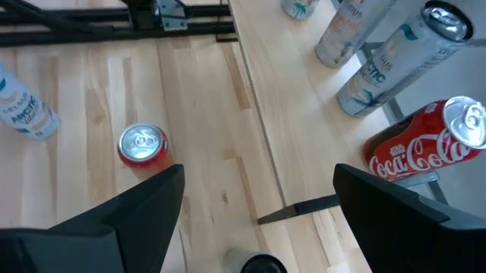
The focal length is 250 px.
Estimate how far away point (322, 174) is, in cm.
31.7
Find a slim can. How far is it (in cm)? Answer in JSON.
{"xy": [27, 114], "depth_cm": 35.0}
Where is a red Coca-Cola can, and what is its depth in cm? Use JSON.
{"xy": [436, 139], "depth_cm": 23.4}
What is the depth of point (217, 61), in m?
0.540
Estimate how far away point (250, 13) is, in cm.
41.1
